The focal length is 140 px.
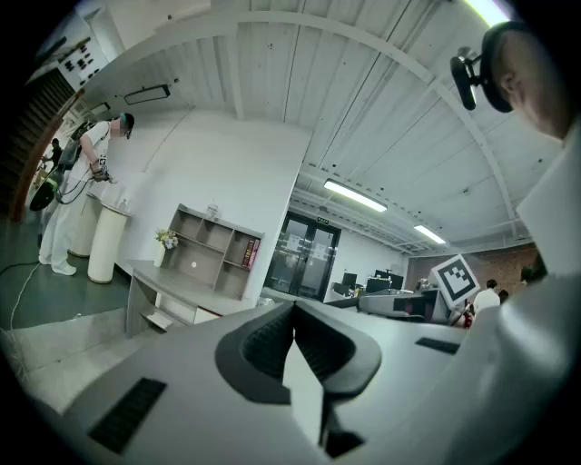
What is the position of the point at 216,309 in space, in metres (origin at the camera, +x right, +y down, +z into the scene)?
(-0.464, 0.462, 0.726)

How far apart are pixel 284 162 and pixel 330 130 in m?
0.850

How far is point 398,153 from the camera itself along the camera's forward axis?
4.770 ft

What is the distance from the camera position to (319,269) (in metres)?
3.918

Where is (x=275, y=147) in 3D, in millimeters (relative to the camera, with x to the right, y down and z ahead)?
(-194, -1058, 1488)

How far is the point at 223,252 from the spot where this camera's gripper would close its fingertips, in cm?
124.7

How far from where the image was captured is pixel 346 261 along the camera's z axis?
12.980ft

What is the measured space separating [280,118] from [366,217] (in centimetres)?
283.0

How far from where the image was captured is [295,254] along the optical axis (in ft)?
12.751

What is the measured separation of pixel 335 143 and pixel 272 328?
7.428 feet

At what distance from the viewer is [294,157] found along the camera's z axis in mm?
1496

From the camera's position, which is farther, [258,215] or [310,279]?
[310,279]

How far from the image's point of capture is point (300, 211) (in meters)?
3.777

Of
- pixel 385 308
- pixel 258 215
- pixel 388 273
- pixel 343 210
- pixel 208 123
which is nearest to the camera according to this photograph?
pixel 385 308

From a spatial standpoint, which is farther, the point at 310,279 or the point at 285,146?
the point at 310,279

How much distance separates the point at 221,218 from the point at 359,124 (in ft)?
6.408

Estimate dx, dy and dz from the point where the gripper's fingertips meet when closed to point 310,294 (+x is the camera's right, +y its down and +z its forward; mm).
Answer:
(551, 1676, 3632)

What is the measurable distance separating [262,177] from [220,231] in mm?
708

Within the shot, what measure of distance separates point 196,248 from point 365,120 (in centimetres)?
234.9

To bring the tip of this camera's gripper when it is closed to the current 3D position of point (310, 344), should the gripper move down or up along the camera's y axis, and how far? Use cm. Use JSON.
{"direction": "down", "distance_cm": 2.5}

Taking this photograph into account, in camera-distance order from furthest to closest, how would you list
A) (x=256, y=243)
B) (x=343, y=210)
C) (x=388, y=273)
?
(x=388, y=273), (x=343, y=210), (x=256, y=243)

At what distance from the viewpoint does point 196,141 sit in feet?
4.455

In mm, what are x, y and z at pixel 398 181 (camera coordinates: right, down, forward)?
(1829, -924, 1917)

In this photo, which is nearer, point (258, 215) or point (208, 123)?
point (258, 215)

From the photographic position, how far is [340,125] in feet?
4.726

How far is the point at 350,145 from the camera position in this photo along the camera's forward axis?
1682mm

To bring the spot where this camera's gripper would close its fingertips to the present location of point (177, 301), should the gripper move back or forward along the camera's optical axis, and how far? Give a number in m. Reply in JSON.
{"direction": "forward", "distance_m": 0.559}
